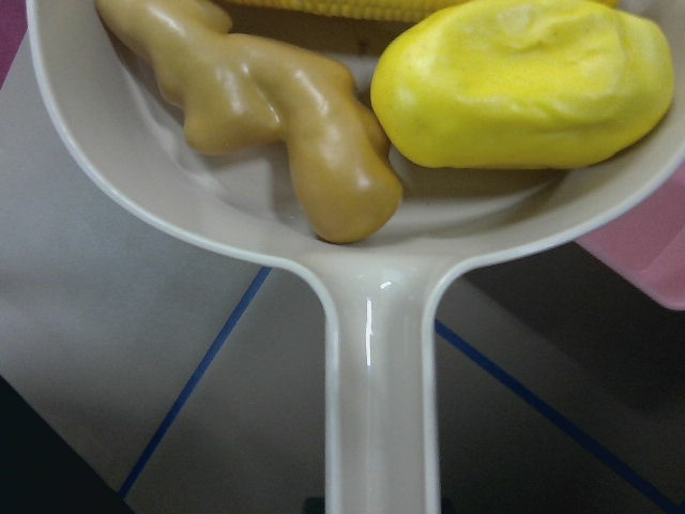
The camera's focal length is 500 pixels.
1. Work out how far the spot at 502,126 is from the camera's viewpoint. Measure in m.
Roughly 0.139 metres.
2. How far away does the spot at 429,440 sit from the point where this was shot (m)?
Its depth is about 0.129 metres.
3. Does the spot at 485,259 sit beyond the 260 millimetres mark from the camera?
no
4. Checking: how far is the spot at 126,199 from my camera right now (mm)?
I'd estimate 137 millimetres.
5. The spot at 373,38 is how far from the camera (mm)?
About 175 millimetres.
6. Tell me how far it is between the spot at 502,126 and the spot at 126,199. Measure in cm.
They're about 10.6 centimetres apart.
